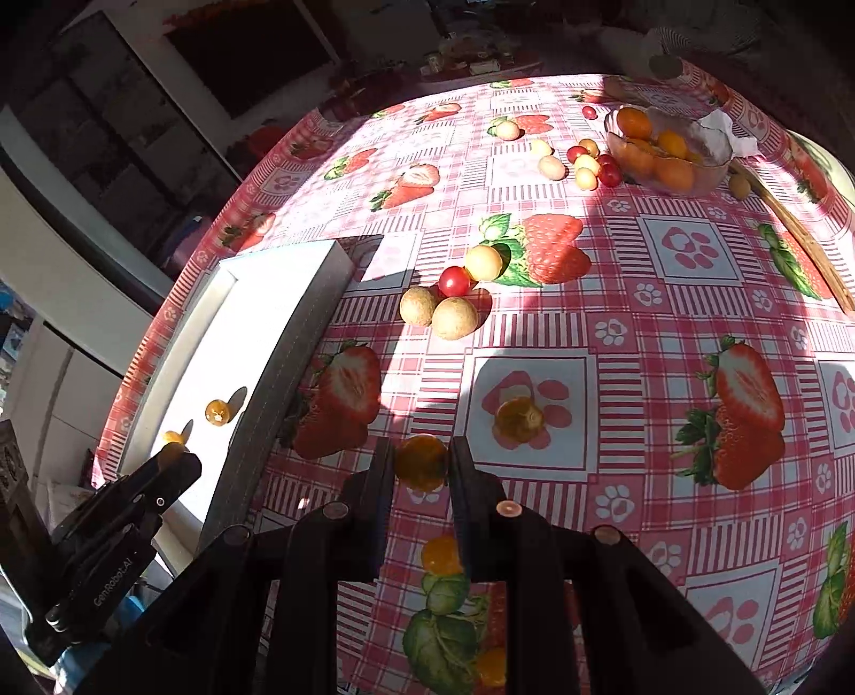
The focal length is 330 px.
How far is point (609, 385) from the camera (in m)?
0.15
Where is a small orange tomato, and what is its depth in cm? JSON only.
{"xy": [420, 461], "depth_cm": 11.3}
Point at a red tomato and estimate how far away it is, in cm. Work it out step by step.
Location: (454, 282)
Opposite edges: (438, 287), (469, 277)
Size in pixels = √((469 - 438)² + (287 - 277)²) = 33 px
Physical size ≈ 2.1 cm
Depth = focal length · physical size / size in pixels = 330 · 2.1 / 33 = 21.0 cm
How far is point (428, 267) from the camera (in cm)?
23.9
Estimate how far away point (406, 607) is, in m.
0.13
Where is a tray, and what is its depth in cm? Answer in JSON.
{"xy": [289, 343], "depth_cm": 21.4}
